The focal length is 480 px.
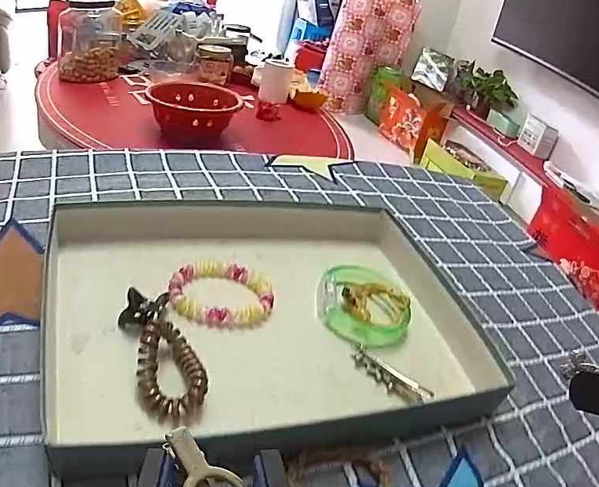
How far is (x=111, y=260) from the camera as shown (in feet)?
1.114

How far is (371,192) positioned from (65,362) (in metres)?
0.396

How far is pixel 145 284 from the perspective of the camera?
32.5cm

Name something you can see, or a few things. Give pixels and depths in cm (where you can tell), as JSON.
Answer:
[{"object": "pink-yellow bead bracelet", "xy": [221, 292]}, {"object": "silver clip", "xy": [390, 373], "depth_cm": 30.6}, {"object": "brown coil tie", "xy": [171, 376]}, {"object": "shallow tray", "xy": [491, 380]}, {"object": "red round table", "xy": [105, 108], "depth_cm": 93.0}, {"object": "woven rope bracelet", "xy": [345, 477]}]

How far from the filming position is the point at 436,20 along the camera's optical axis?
2613 millimetres

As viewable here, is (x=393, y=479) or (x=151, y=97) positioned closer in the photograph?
(x=393, y=479)

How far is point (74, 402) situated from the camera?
0.764 feet

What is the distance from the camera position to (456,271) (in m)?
0.464

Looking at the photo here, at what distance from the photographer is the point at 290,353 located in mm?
305

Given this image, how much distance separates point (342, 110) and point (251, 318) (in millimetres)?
2588

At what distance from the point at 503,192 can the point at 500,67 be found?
2.645 feet

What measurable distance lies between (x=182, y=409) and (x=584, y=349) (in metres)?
0.399

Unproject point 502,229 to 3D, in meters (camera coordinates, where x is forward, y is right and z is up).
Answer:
(0.590, 0.263, 0.027)

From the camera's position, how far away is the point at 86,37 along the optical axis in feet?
3.654

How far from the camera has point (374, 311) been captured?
1.211 ft

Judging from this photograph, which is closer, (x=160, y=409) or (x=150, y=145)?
(x=160, y=409)

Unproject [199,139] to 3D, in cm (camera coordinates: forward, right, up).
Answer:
(85.0, -17.4, 19.1)

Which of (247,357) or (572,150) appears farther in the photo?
(572,150)
